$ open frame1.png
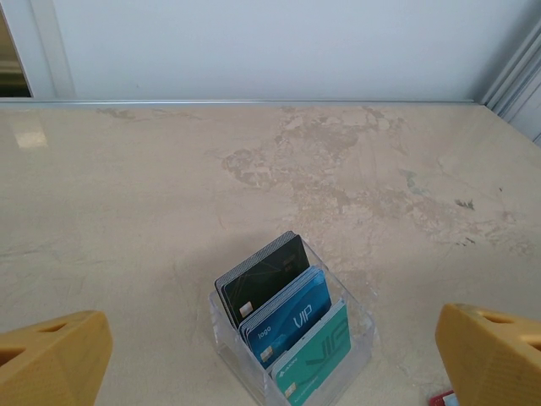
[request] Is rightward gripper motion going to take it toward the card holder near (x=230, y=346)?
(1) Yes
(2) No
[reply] 2
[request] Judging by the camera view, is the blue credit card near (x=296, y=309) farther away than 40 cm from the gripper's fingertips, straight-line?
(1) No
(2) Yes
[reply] 1
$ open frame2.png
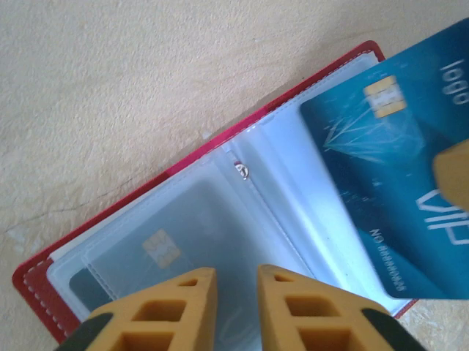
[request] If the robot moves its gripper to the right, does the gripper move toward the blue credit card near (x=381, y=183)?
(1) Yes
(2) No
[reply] 1
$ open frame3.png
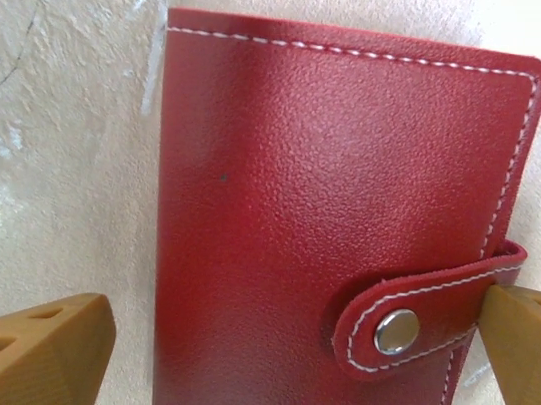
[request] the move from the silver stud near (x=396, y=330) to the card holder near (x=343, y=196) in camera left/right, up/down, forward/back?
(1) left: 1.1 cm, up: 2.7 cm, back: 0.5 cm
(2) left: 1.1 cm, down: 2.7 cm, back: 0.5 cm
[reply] 1
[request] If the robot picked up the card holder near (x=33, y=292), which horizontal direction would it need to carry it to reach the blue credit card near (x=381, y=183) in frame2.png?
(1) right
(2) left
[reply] 1
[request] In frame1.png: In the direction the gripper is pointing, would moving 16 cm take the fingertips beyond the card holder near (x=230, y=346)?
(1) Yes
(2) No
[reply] 1
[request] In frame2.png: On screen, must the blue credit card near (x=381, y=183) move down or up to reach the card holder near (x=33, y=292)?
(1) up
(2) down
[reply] 2
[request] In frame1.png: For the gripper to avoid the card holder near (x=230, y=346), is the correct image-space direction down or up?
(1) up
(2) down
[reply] 1
